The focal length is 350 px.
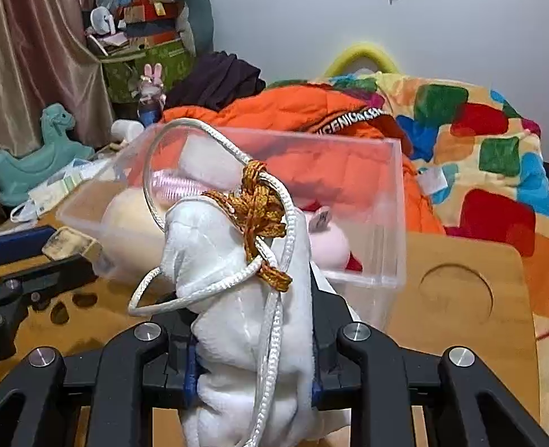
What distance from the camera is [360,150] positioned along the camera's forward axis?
1.010 feet

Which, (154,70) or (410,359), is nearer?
(410,359)

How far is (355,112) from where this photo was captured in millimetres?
485

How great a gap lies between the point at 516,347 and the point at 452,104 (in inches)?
30.55

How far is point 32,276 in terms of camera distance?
0.459 ft

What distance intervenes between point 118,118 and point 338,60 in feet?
4.35

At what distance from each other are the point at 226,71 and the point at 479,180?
2.863 ft

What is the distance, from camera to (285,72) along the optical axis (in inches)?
71.77

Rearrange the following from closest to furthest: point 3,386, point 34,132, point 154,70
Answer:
point 3,386
point 154,70
point 34,132

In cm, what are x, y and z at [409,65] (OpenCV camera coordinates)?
(70.5, -77.8, 155.6)

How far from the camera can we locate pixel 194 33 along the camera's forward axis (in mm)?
1660

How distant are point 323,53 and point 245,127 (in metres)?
1.49

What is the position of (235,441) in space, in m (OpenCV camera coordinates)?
(-0.009, 0.059, 0.080)

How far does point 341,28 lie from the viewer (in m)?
1.56

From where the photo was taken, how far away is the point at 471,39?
133.5 cm

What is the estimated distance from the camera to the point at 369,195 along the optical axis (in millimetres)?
337

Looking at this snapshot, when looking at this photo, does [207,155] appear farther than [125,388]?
Yes

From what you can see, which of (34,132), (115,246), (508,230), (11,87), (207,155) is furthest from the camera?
(34,132)

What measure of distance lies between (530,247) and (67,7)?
2.26 metres

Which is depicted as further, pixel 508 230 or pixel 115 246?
pixel 508 230

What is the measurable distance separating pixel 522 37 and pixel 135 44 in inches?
80.00

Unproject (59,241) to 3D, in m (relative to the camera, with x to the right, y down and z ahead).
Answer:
(-0.129, 0.014, 0.183)

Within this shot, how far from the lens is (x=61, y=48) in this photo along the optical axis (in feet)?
4.95
